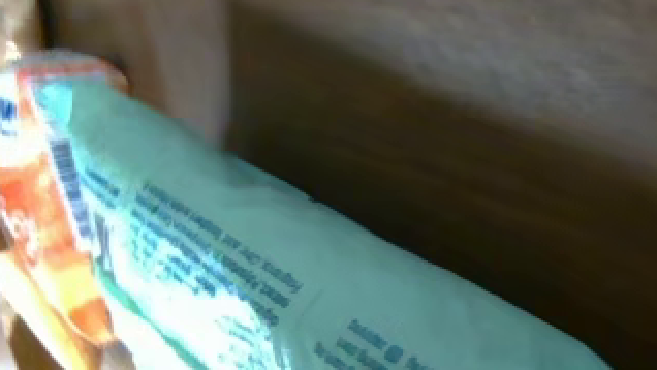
I need to know if the spot at 98,120 is closer than 100 millimeters to the camera.
No.
I need to know if the spot at 614,292 is closer than 200 millimeters to the camera.
Yes.
I need to know if the spot at 358,58 is closer than 210 millimeters to the camera.
Yes.
I need to know if the spot at 540,193 is closer than 100 millimeters to the camera.
Yes.
I need to know if the spot at 546,143 is closer than 30 millimeters to the camera.
No.
